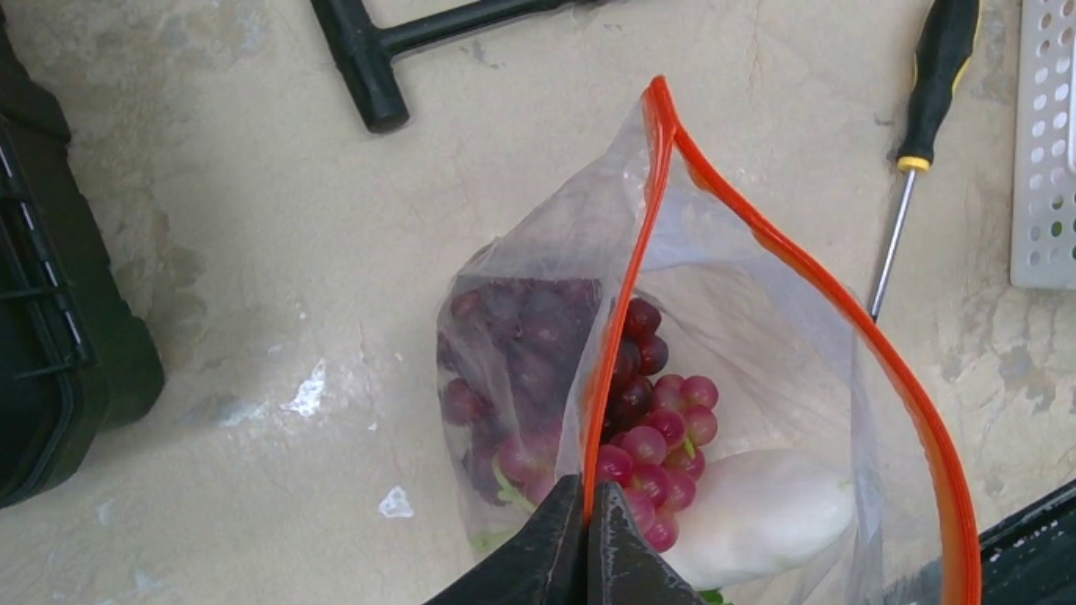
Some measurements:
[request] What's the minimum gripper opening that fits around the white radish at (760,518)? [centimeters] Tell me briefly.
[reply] Looks like 7.4 centimetres.
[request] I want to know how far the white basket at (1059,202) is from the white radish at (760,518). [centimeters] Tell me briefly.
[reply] Around 25.8 centimetres, point to point.
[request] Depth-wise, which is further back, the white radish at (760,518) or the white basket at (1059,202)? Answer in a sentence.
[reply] The farther one is the white basket.
